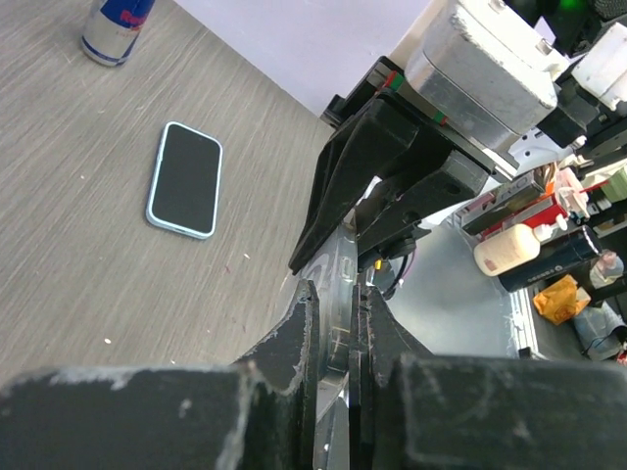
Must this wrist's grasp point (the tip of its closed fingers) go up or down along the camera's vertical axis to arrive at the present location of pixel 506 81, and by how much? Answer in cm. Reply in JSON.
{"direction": "up", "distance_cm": 6.3}

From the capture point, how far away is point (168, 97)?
581 mm

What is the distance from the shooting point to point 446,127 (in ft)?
0.575

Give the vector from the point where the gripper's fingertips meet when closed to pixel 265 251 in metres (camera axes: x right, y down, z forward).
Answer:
(-0.070, 0.002, 0.411)

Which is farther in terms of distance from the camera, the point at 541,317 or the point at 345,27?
the point at 541,317

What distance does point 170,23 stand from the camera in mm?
652

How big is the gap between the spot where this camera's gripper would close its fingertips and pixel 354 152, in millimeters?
72

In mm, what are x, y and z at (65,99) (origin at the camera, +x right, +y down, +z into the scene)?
(-271, -149, 486)

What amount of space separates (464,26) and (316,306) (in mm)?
87

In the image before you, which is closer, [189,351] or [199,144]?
[189,351]

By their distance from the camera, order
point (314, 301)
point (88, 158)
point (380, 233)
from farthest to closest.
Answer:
1. point (88, 158)
2. point (380, 233)
3. point (314, 301)

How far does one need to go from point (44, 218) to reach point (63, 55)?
0.714 ft

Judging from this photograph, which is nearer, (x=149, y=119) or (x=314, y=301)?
(x=314, y=301)

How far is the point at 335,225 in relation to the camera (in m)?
0.227

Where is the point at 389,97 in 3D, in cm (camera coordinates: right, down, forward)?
(3.1, -5.6, 17.1)

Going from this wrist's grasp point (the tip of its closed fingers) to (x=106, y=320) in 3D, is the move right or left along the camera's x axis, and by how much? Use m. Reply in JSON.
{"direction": "left", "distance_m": 0.200}

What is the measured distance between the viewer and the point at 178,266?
0.475 m

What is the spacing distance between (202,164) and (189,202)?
0.063m

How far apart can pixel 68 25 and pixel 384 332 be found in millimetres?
603

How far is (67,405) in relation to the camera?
1.30 inches

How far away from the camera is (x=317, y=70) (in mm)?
756

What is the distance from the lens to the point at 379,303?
117 mm

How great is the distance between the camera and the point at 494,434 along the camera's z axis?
3.0cm

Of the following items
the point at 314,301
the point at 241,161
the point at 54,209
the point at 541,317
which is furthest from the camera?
the point at 541,317

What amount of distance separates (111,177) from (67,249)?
0.098 metres

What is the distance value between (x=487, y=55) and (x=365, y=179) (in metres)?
0.094

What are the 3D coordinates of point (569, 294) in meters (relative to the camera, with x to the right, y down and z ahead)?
(1.765, 0.409, 2.761)
